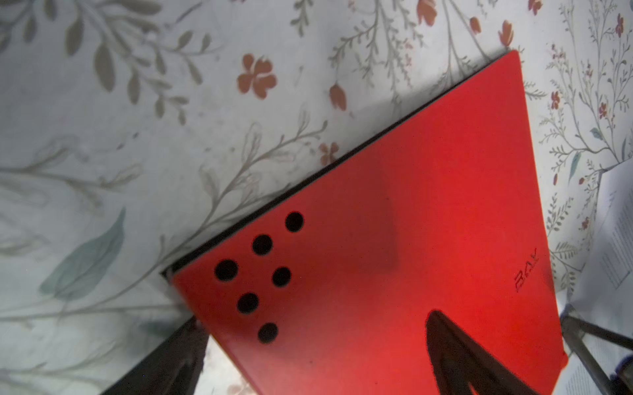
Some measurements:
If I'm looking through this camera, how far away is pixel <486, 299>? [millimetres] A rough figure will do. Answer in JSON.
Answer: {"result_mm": 163}
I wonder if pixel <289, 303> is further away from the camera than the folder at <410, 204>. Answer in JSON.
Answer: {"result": false}
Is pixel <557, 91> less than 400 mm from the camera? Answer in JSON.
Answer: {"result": true}
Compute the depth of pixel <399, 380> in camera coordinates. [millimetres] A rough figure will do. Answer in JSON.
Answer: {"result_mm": 129}
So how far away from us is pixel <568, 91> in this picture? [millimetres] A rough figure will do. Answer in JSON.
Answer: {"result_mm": 191}
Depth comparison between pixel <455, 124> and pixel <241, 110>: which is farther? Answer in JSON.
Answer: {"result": "pixel <455, 124>"}
